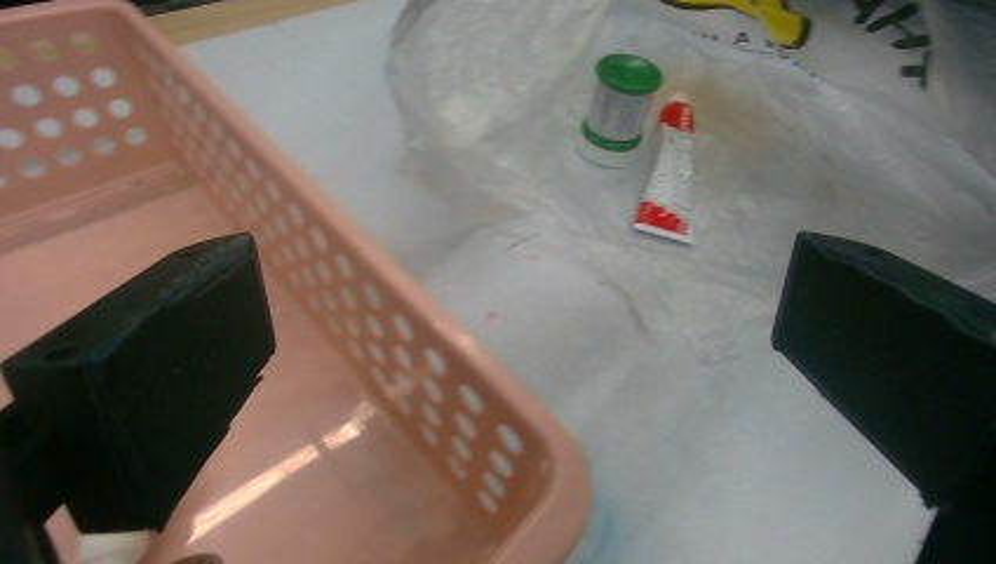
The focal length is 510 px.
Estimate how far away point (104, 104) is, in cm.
24.3
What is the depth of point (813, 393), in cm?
23.0
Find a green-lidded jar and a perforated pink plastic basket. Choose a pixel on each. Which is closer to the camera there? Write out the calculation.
Green-lidded jar: pixel (630, 78), depth: about 28.7 cm
Perforated pink plastic basket: pixel (395, 459), depth: about 19.0 cm
Compare the depths: 19.0 < 28.7
Closer: perforated pink plastic basket
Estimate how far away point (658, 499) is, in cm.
19.4
